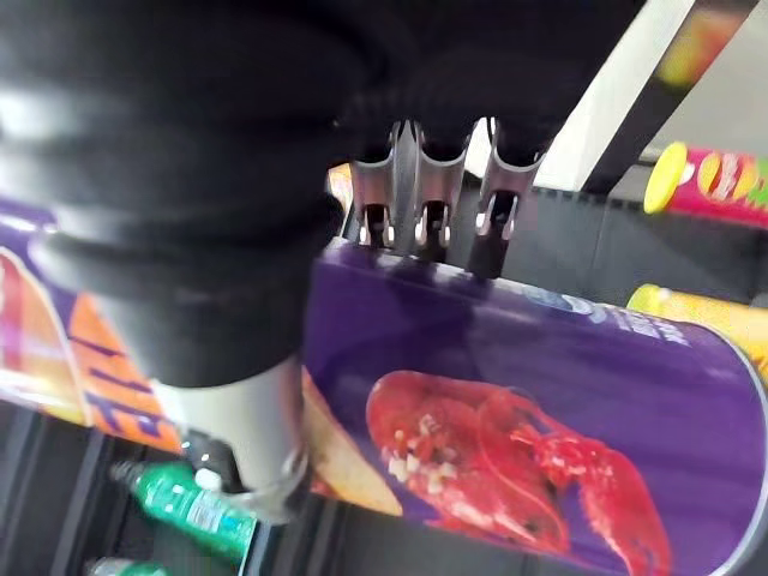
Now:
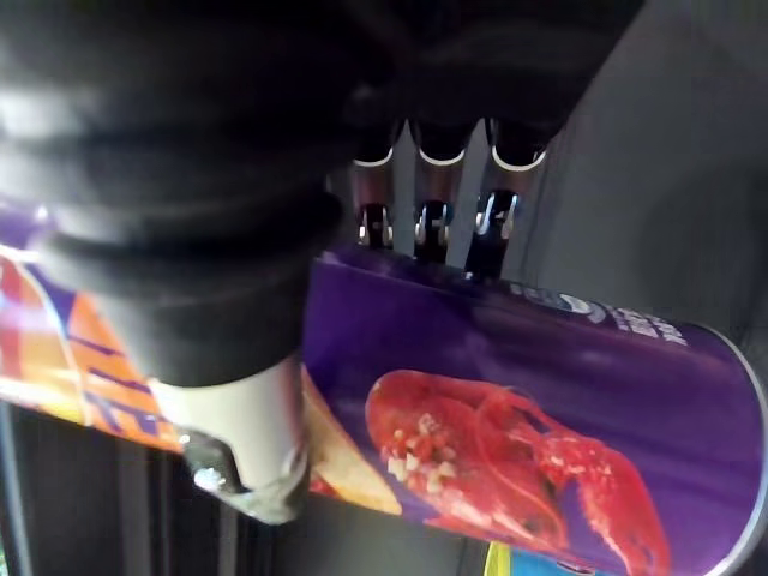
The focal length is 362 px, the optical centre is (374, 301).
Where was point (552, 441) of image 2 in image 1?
moved
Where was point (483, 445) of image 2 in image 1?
moved
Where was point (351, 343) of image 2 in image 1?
moved
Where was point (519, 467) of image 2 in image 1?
moved
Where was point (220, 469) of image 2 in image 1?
on the gripper
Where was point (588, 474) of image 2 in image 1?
moved
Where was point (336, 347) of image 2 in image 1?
moved
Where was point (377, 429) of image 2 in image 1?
moved
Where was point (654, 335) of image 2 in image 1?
on the gripper
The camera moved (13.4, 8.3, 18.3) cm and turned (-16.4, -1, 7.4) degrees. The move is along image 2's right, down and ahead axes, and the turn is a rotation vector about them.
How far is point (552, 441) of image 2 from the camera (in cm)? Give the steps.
Match in image 1: it moved, so can't triangulate
Depth by eye ~ 9.1 cm
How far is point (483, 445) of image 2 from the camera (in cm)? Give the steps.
Match in image 1: it moved, so can't triangulate
Depth by eye ~ 9.1 cm
